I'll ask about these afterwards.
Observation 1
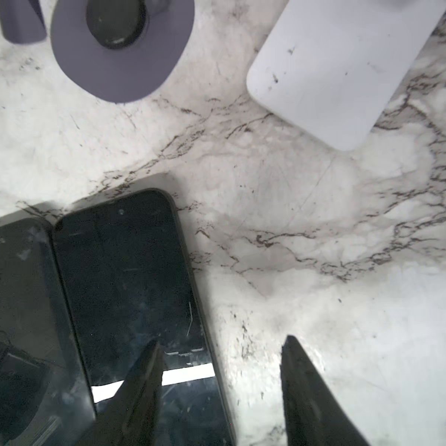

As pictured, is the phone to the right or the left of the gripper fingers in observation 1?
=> left
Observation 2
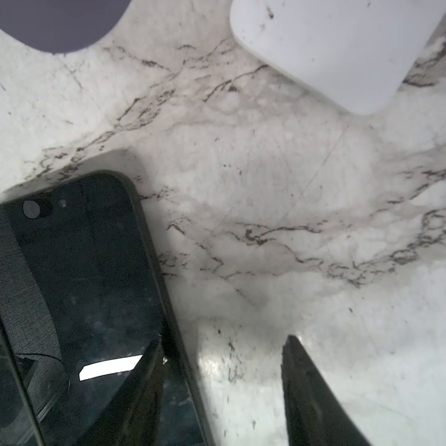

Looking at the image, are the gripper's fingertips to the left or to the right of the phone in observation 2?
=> right
